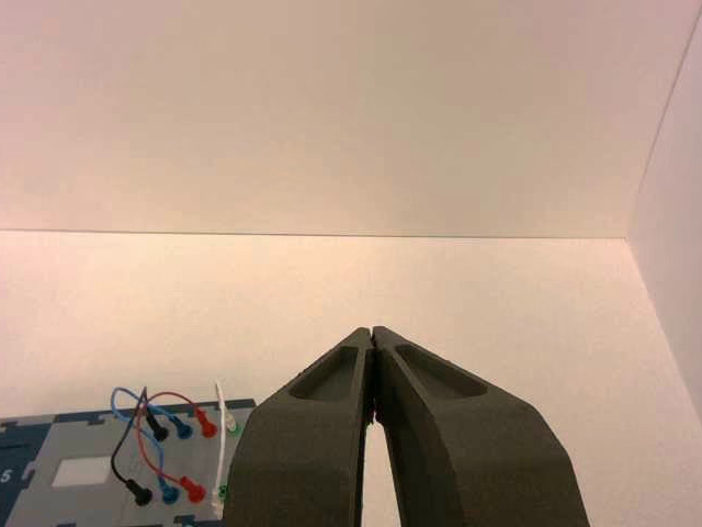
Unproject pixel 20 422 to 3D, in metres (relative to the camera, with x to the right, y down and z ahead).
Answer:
(-0.326, 0.157, 0.454)

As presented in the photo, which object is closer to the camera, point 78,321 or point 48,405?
point 48,405

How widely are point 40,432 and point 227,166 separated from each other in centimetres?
43.2

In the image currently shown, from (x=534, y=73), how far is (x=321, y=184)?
329 millimetres

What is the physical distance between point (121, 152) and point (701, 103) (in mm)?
783

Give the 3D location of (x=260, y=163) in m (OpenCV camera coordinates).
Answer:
(-0.138, -0.153, 0.709)

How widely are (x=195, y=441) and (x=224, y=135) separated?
0.443 metres

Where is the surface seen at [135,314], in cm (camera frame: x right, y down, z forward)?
(-31.5, 7.5, 67.7)

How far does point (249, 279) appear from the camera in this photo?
709mm

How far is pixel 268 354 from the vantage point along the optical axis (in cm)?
59.9

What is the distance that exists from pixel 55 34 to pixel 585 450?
2.713 ft

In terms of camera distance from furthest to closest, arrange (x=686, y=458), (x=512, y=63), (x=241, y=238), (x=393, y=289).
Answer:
(x=241, y=238) > (x=393, y=289) > (x=512, y=63) > (x=686, y=458)

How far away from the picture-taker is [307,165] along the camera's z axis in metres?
0.701

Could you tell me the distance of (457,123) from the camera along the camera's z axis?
2.065 ft

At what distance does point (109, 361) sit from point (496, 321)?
0.513 metres

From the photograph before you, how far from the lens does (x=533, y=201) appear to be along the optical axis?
68.9 centimetres

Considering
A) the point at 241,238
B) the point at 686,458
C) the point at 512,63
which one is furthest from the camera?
the point at 241,238

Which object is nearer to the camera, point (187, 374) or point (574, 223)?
point (187, 374)

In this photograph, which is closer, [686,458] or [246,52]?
[686,458]

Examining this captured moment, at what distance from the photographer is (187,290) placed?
707mm

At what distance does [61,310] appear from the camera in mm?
701

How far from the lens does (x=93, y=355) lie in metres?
0.627

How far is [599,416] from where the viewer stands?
50.2cm
